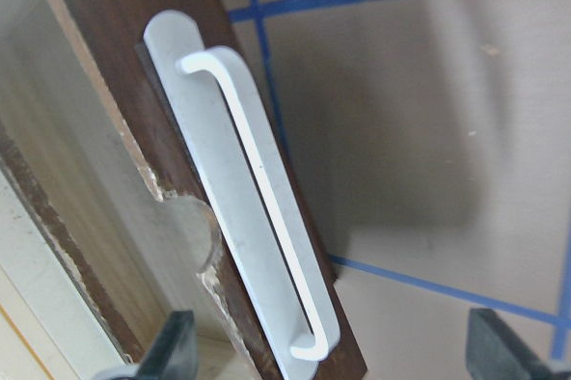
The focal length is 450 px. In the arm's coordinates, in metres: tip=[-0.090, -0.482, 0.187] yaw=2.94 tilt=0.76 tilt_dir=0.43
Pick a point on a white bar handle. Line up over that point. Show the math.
White bar handle: at (220, 61)
Going straight down, the gripper lands at: (504, 122)
Gap right in the picture ≈ -0.080 m
Gap up in the picture ≈ 0.064 m
Picture right, in the arm's axes = (cos(yaw), sin(yaw)) = (cos(2.94), sin(2.94)) = (-0.980, 0.200)
Picture up, in the arm's axes = (-sin(yaw), cos(yaw)) = (-0.200, -0.980)
Move = gap right × picture right + gap up × picture up = -0.080 × (-0.980, 0.200) + 0.064 × (-0.200, -0.980) = (0.066, -0.079) m
Target = tip + move = (-0.090, -0.482) + (0.066, -0.079) = (-0.024, -0.561) m
Distance to move = √(0.066² + (-0.079)²) = 0.103 m
Already lined up (within 0.02 m)? 0.103 ≥ 0.02, so no
